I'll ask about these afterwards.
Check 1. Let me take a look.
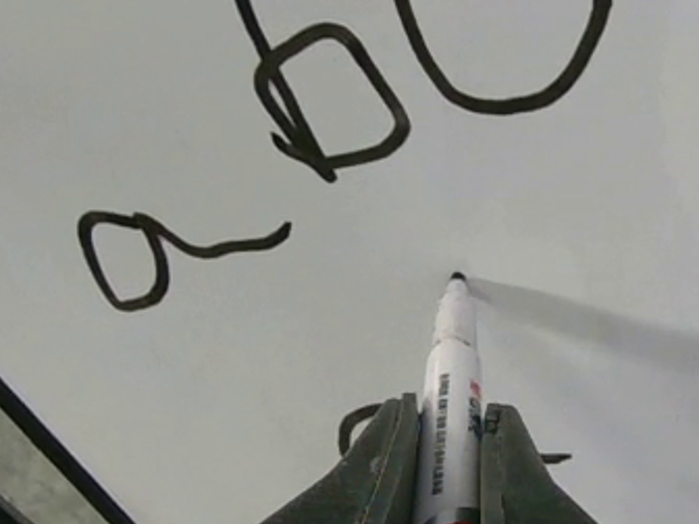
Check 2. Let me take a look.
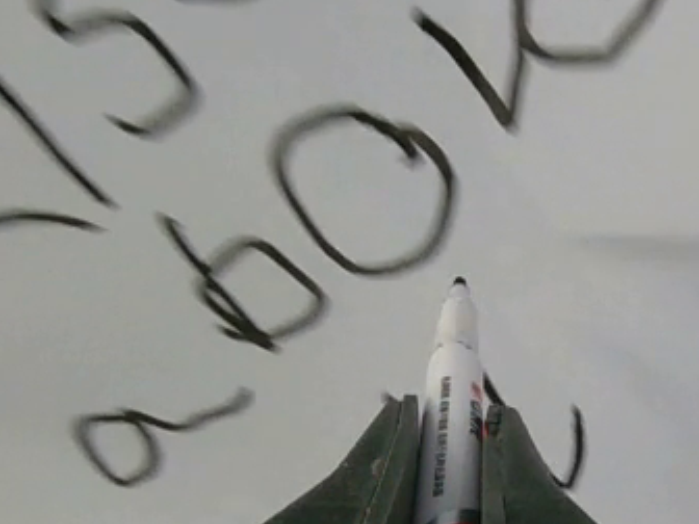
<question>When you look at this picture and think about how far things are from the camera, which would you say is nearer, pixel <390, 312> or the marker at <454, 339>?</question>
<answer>The marker at <454, 339></answer>
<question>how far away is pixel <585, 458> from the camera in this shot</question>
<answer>~24.1 centimeters</answer>
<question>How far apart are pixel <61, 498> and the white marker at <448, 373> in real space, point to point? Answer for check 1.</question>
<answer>~27.3 centimeters</answer>
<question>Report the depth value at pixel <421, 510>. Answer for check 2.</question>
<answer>~11.2 centimeters</answer>
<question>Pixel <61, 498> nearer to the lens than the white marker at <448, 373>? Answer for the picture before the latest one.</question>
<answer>No</answer>
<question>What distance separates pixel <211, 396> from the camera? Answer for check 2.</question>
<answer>~24.0 centimeters</answer>
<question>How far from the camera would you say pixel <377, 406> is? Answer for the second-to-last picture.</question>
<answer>~20.8 centimeters</answer>
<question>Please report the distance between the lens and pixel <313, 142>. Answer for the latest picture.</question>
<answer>~21.0 centimeters</answer>
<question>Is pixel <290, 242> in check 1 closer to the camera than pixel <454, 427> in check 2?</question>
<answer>No</answer>
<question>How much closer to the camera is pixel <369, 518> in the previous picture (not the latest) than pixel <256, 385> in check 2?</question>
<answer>14.4 centimeters</answer>
